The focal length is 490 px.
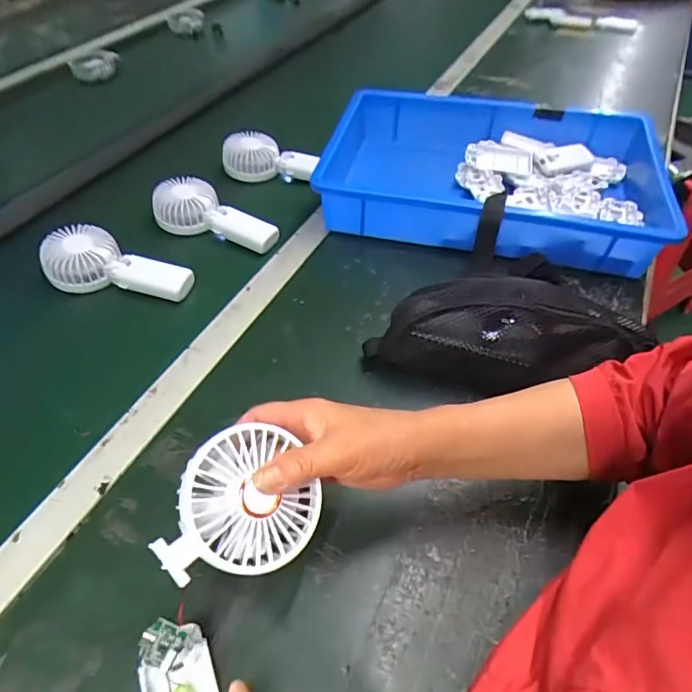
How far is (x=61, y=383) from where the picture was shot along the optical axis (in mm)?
711

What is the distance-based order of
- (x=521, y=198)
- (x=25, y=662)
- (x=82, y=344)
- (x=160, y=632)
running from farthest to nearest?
(x=82, y=344) > (x=521, y=198) > (x=25, y=662) > (x=160, y=632)

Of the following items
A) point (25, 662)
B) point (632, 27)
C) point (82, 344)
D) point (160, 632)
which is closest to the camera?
point (160, 632)

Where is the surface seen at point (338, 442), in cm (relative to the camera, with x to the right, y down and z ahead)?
(-0.5, 6.1, 30.9)

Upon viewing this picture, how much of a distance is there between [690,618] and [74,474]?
44.5cm

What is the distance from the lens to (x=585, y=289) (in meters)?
0.59

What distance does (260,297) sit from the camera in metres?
0.58

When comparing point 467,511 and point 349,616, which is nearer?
point 349,616

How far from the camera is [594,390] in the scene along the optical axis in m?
0.35

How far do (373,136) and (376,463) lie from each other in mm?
703

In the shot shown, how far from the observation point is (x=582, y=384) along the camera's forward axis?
14.29 inches

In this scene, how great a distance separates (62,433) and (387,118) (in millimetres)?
708

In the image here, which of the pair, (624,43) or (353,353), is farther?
(624,43)

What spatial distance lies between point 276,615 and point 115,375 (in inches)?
18.73

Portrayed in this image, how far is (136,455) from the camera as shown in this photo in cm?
45.1

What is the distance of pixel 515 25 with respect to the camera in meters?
1.16

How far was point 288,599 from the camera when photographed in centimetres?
36.8

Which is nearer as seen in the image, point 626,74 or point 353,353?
point 353,353

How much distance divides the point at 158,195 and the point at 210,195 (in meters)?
0.07

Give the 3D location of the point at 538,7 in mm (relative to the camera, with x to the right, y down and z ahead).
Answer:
(482, -846, 1225)

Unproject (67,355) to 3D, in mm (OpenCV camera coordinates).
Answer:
(-400, 14, 702)

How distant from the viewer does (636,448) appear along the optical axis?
0.33 meters

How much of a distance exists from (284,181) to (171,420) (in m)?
0.48
